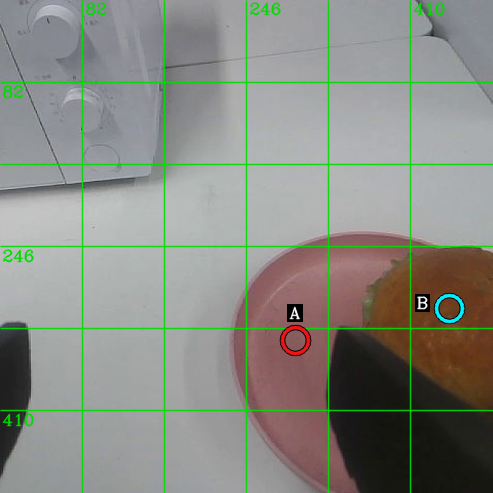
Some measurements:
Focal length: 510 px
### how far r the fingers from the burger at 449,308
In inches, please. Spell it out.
seven inches

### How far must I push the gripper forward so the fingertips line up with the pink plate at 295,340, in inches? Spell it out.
nine inches

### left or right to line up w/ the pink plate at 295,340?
right

